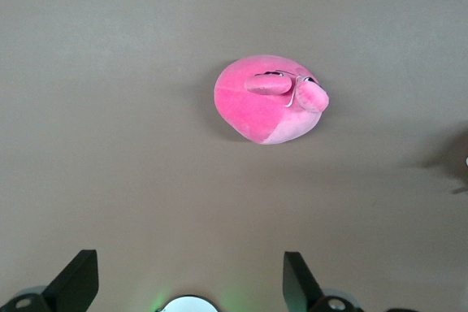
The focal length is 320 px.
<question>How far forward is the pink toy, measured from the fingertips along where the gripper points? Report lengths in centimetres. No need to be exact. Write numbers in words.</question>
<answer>Thirty-one centimetres.</answer>
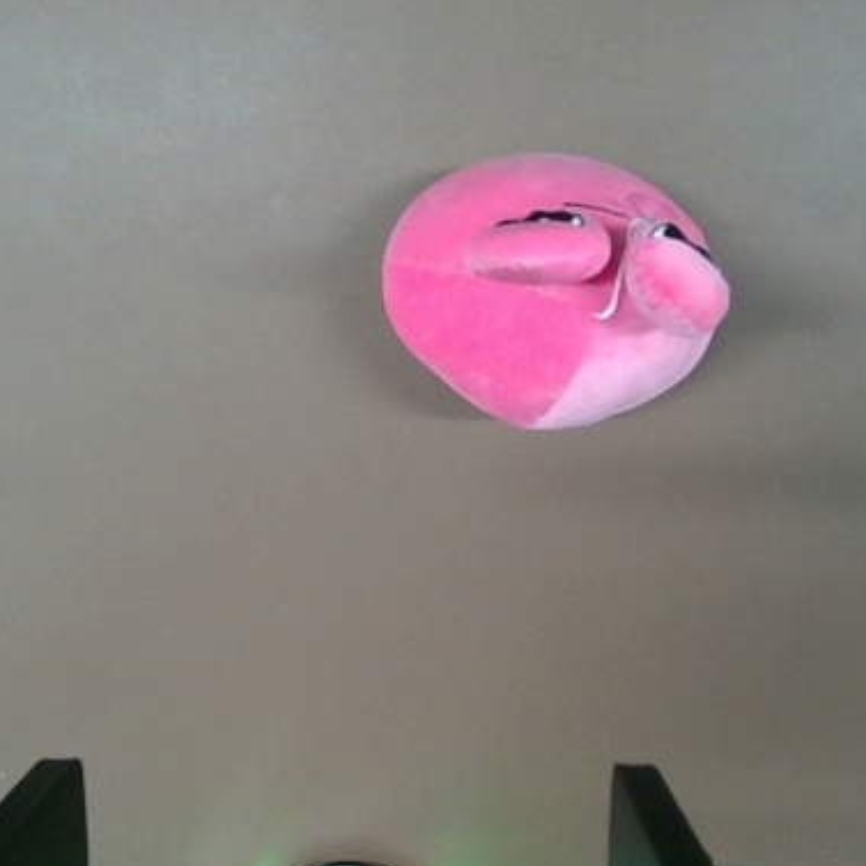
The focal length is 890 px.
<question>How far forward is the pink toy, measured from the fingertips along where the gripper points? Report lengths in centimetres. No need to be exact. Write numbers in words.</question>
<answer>Twenty-four centimetres.</answer>
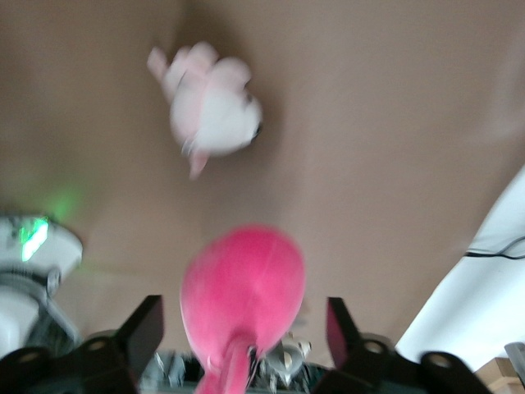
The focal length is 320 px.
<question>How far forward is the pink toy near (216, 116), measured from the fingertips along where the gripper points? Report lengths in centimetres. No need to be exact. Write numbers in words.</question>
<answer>Twenty-seven centimetres.</answer>
